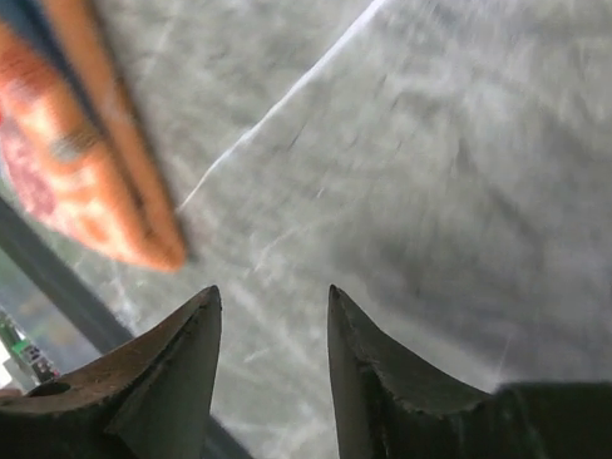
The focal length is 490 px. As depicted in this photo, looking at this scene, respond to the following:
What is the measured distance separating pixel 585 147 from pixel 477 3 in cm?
3.3

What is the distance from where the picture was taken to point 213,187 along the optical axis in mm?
181

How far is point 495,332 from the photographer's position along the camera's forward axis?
132 millimetres

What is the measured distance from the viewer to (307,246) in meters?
0.164

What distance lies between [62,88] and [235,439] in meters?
0.268

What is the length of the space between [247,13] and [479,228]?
0.259 ft

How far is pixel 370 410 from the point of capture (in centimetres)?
6.9

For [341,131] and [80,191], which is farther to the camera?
[80,191]

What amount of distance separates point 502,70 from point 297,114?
5.6 cm

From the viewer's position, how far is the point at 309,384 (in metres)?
0.220

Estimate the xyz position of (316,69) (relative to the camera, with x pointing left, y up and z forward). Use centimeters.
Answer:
(-0.3, 3.9, 12.2)

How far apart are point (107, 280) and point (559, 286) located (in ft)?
0.971

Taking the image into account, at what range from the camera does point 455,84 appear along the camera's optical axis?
102 millimetres

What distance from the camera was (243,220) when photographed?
7.09 inches

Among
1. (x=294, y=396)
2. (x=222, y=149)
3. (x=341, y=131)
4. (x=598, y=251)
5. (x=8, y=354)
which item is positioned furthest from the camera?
(x=8, y=354)

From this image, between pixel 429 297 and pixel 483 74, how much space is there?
0.216 ft

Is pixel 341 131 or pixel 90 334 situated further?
pixel 90 334

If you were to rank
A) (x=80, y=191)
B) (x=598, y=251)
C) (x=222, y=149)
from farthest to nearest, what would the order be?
(x=80, y=191) → (x=222, y=149) → (x=598, y=251)

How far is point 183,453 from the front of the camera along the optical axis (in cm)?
10.0

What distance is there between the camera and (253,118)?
146 mm

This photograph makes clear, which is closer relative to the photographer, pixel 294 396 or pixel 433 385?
pixel 433 385

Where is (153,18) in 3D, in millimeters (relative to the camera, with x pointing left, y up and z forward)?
(47, 65, 151)

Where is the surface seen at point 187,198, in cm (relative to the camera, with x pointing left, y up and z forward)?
(4.8, 1.2, 19.9)
